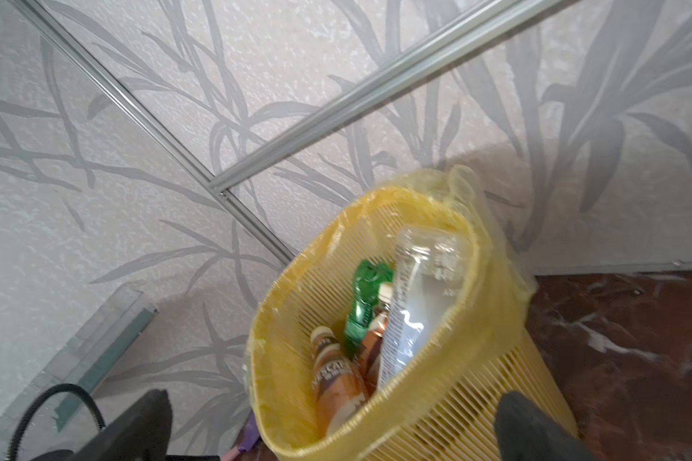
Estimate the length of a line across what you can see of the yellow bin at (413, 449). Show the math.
True size ≈ 24.5 cm
Edges: (251, 401), (523, 321)
Size in pixels = √((523 - 251)² + (401 - 321)²) = 284 px
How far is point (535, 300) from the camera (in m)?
0.510
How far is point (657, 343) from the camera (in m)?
0.384
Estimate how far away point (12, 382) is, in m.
0.614
